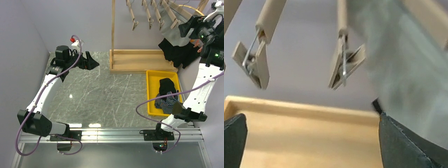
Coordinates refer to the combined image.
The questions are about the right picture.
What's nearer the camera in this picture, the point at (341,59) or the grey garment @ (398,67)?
The point at (341,59).
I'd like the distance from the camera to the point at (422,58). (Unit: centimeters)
About 33.8 cm.
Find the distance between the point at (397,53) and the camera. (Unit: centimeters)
About 38.6 cm.
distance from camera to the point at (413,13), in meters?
About 0.312 m.
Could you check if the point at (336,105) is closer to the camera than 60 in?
Yes.
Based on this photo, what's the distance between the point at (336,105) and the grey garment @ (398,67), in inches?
About 15.9 in.
